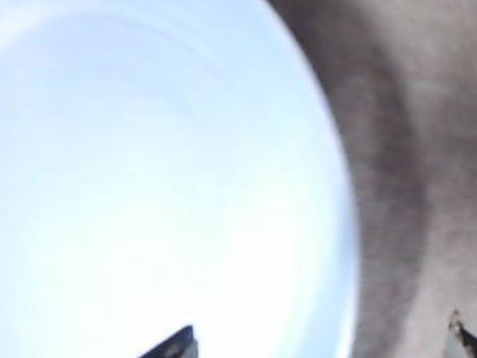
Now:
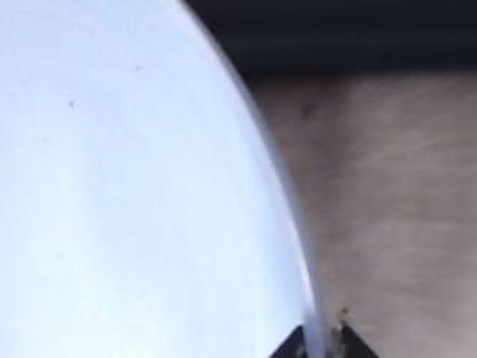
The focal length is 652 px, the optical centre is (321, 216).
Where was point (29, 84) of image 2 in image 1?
out of view
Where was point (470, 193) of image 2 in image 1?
out of view
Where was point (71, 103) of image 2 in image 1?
out of view
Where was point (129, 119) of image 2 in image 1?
out of view
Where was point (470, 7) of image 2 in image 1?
out of view
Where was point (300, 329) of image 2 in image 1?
on the gripper
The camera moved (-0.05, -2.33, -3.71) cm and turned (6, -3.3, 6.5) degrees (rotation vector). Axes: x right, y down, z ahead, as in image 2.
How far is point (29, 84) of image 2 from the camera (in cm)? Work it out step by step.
Same point in image 1: out of view, so can't triangulate
Depth by eye ≈ 16.4 cm
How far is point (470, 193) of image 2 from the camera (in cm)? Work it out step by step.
Same point in image 1: out of view, so can't triangulate
Depth by eye ≈ 21.2 cm
